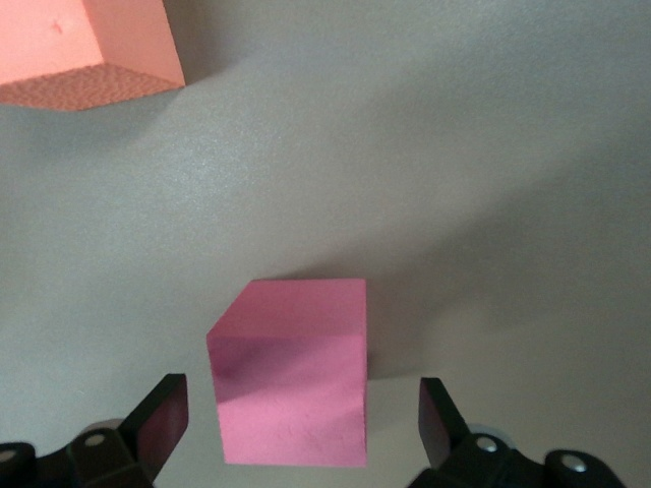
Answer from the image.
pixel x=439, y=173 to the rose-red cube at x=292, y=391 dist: 114 mm
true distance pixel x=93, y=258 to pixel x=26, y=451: 131 mm
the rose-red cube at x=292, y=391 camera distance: 151 mm
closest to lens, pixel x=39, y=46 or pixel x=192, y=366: pixel x=39, y=46
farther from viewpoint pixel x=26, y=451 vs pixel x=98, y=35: pixel x=98, y=35
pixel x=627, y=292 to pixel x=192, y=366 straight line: 229 mm
